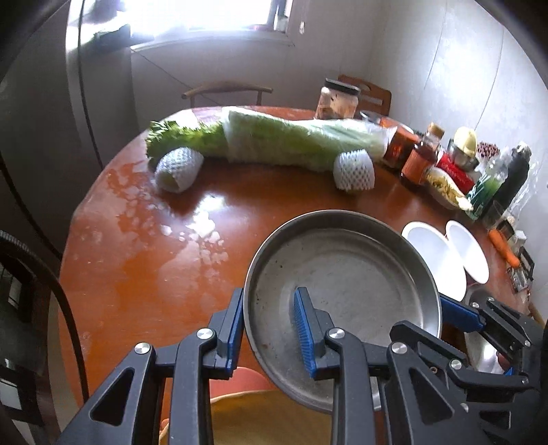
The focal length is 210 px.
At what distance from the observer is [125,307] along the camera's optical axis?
156 millimetres

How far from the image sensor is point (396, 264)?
0.15 meters

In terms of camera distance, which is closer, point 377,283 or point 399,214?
point 377,283

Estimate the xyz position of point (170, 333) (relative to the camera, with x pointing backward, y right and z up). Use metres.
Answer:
(-0.152, -0.087, -0.081)

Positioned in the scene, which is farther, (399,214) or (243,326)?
(399,214)

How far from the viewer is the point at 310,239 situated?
6.16 inches

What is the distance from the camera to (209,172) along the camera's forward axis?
0.959 feet

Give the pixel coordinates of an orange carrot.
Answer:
(503, 248)

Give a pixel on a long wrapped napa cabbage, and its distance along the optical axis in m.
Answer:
(294,140), 0.274 m

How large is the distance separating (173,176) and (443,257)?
35.4 centimetres

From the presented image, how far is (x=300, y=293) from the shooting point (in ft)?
0.38

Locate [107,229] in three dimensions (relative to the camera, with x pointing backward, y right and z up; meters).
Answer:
(-0.204, -0.206, 0.012)

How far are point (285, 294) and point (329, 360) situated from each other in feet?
0.23

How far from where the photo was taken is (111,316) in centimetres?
14.6

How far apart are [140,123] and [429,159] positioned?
4.357 feet

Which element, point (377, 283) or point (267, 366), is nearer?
point (267, 366)

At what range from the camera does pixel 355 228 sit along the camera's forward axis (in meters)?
0.16

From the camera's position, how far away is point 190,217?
0.23m

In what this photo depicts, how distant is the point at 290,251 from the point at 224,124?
0.21 metres
